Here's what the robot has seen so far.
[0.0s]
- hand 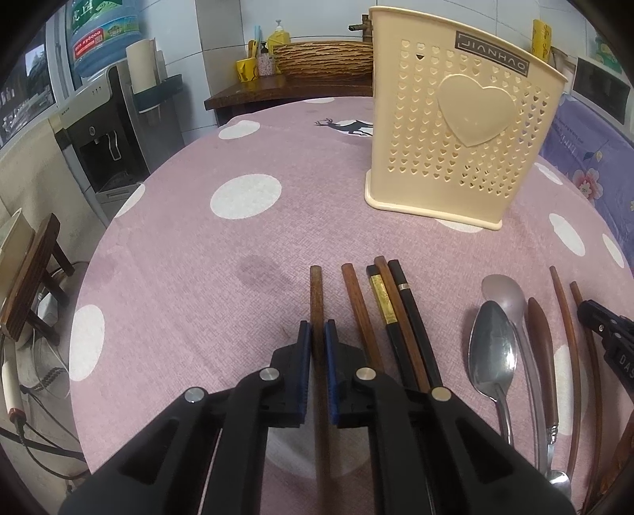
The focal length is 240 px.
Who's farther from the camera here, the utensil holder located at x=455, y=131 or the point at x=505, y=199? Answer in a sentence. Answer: Seen from the camera, of the utensil holder located at x=455, y=131 and the point at x=505, y=199 the further one is the point at x=505, y=199.
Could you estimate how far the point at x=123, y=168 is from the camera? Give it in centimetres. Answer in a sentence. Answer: The camera is separated from the point at x=123, y=168 by 57.1 cm.
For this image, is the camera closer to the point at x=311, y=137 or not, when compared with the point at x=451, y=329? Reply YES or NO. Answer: NO
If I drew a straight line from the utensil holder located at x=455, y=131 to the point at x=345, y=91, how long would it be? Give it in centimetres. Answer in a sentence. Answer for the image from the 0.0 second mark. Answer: Between the utensil holder located at x=455, y=131 and the point at x=345, y=91, the distance is 60.6 cm.
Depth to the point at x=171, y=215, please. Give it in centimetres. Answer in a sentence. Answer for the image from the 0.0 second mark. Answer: The camera depth at the point at x=171, y=215 is 20.6 cm.
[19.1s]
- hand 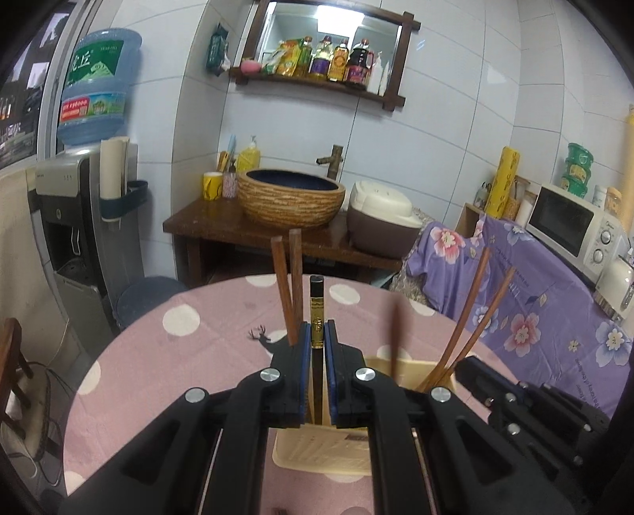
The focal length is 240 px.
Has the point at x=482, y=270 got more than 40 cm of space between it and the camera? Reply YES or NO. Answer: NO
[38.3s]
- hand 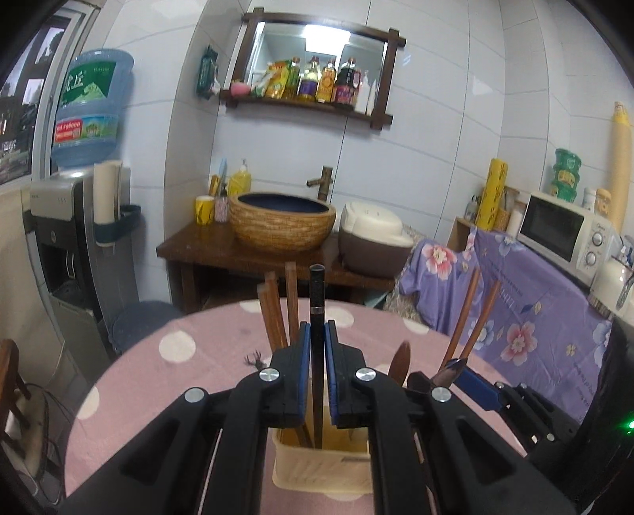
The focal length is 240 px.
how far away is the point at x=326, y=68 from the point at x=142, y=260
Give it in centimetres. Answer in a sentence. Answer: The point at x=326, y=68 lies at a distance from the point at x=142, y=260 of about 108.0 cm.
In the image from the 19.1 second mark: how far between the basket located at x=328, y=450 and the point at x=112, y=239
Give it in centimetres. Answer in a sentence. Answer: From the basket located at x=328, y=450 to the point at x=112, y=239 it is 84.9 cm.
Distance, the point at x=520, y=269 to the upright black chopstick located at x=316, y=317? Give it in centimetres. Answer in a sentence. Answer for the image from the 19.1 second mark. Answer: The estimated distance from the upright black chopstick located at x=316, y=317 to the point at x=520, y=269 is 96.7 cm.
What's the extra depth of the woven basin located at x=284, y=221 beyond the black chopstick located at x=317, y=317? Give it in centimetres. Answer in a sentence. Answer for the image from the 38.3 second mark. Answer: From the camera, the woven basin located at x=284, y=221 is more distant than the black chopstick located at x=317, y=317 by 57.9 cm.
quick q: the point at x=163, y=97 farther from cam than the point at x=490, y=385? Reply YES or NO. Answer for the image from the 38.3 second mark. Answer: YES
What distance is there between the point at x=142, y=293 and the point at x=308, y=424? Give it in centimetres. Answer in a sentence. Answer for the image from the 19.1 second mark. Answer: The segment joining the point at x=142, y=293 and the point at x=308, y=424 has a length of 86.5 cm.
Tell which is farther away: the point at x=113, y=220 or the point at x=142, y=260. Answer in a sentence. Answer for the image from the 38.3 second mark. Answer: Ranking the point at x=113, y=220 and the point at x=142, y=260 by depth, the farther comes out as the point at x=142, y=260.
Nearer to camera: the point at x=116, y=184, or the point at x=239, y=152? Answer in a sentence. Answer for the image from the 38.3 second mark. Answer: Between the point at x=116, y=184 and the point at x=239, y=152, the one more in the foreground is the point at x=116, y=184.
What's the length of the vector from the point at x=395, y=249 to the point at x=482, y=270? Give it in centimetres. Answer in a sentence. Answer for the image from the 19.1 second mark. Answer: Measured in 3D, the distance from the point at x=395, y=249 to the point at x=482, y=270 is 55.9 cm.
